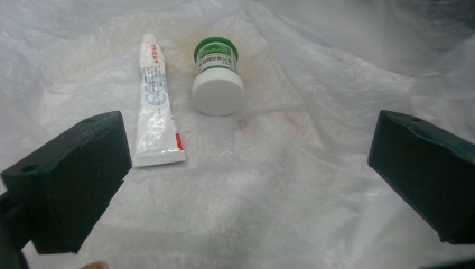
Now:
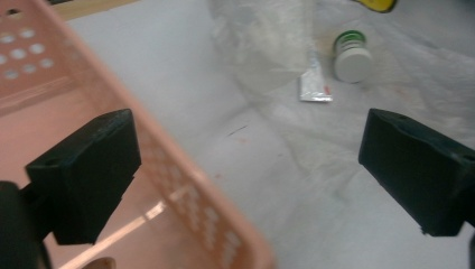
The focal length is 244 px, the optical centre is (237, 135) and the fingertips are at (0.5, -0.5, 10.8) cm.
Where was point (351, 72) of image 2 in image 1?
[216, 102]
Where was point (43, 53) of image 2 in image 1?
out of view
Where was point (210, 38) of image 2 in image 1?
out of view
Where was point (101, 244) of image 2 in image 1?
out of view
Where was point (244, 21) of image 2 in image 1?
out of view
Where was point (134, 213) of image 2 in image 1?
out of view
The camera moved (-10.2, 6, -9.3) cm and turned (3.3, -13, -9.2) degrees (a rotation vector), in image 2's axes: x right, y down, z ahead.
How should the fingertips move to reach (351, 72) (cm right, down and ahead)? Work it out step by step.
Same point in image 1: (216, 102)
Lens distortion: small
Corrected for the turn = (216, 102) rotated by (-3.3, 13, 9.2) degrees = (276, 118)
Disparity in x = 276 - 351 = -75 px
Pixels from centre = 276 - 237 = 39 px
Depth = (focal length * move right - pixels from centre * move ahead) / disparity = (244 * (-10.2) - 39 * (-9.3)) / (-75) = (-2488.8 - (-362.7)) / (-75) = -2126.1 / (-75) = 28.3 cm
Right of the camera = (x - centre x) * depth / focal length = (351 - 237) * 28.3 / 244 = 13.2 cm
Down from the camera = (y - centre y) * depth / focal length = (72 - 135) * 28.3 / 244 = -7.3 cm
Offset = (right, down, depth) - fingertips = (13.2, -7.3, 28.3) - (0.5, -0.5, 10.8) = (12.7, -6.8, 17.5) cm
Between the fingers? no
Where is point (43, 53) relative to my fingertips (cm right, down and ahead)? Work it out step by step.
Same point in image 1: out of view, so can't triangulate
Depth by eye ~ 23.2 cm
Right of the camera ~ -18.7 cm
Down from the camera ~ -7.9 cm
Offset = (right, down, depth) - fingertips = (-18.7, -7.9, 23.2) - (0.5, -0.5, 10.8) = (-19.2, -7.4, 12.4) cm
Between the fingers? no
